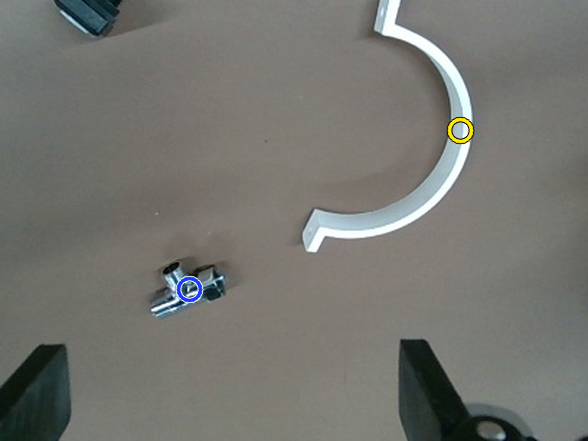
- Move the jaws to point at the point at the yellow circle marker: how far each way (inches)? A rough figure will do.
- You'd go 6 in to the right and 2 in up.
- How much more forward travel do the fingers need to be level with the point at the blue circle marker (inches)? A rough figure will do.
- About 10 in.
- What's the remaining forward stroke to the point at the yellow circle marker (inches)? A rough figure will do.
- Close to 10 in.
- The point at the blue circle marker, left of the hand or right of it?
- It's left for the point at the blue circle marker.
